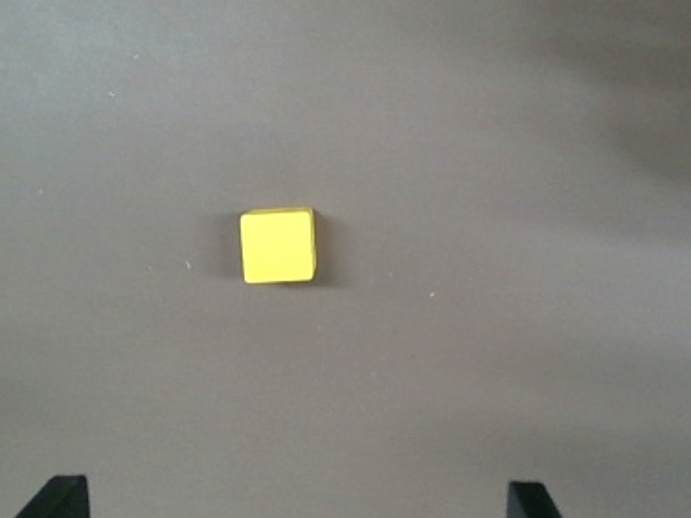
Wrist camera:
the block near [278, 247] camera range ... 0.505 metres
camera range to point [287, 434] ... 0.578 metres
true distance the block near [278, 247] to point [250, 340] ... 0.100 metres
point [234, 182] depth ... 0.550 metres
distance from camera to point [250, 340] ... 0.568 metres
